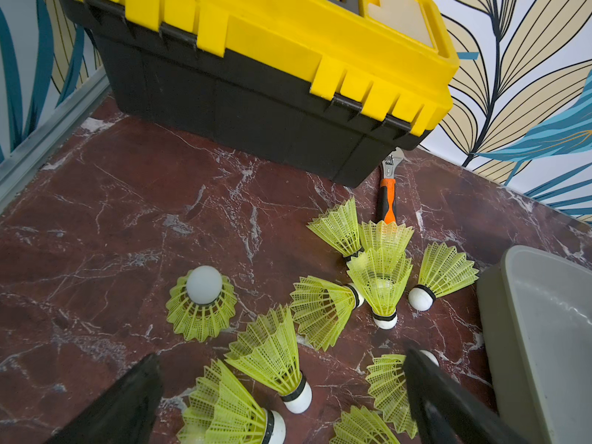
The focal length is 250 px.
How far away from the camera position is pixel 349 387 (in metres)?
0.25

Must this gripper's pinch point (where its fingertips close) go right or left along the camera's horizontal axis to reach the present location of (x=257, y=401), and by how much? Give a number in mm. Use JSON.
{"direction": "left", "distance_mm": 29}

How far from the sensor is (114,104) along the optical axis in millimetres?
298

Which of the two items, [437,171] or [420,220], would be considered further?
[437,171]

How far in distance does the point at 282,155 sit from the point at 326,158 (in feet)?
0.19

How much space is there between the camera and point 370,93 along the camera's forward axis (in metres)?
0.23

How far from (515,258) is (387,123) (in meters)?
0.26

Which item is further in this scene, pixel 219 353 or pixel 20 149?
pixel 20 149

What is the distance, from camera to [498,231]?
45.7cm

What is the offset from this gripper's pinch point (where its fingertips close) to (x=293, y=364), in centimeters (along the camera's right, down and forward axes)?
(0.3, 6.4, 11.9)

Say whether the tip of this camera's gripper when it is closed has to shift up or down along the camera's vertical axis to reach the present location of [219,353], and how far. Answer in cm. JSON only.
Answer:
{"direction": "down", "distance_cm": 6.2}

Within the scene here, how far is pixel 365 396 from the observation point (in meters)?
0.26

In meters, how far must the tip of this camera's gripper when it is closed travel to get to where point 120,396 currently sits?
0.05

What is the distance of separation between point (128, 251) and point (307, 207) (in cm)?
20.8

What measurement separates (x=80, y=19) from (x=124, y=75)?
5.6 centimetres

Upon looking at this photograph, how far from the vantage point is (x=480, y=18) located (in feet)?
1.17

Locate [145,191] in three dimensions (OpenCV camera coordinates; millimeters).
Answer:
(-165, -32, 264)

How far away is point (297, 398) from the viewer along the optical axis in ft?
0.69

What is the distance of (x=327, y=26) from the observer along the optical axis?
202 mm

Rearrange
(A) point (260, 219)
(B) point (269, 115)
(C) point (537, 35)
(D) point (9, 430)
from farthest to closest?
(C) point (537, 35), (A) point (260, 219), (B) point (269, 115), (D) point (9, 430)

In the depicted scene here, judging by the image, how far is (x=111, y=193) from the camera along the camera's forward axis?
0.25m

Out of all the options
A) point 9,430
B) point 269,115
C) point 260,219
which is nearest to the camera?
point 9,430

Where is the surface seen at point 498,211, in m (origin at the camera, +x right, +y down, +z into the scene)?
(0.376, -0.020, 0.485)

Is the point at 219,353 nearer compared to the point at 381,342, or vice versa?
the point at 219,353

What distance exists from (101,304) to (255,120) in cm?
22.6

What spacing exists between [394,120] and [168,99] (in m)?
0.24

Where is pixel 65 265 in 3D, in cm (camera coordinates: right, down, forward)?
(-20.5, 3.6, 21.0)
